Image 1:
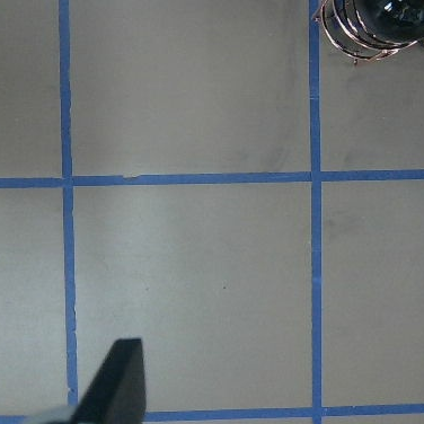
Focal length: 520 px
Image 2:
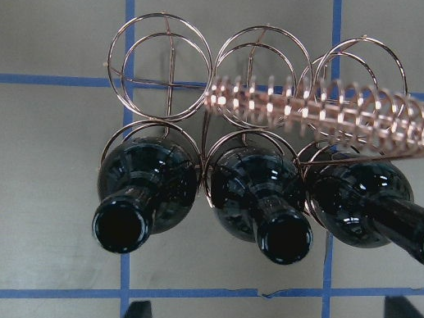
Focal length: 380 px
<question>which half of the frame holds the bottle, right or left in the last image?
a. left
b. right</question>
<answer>a.</answer>
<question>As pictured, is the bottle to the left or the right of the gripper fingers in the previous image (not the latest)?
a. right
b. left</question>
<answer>a.</answer>
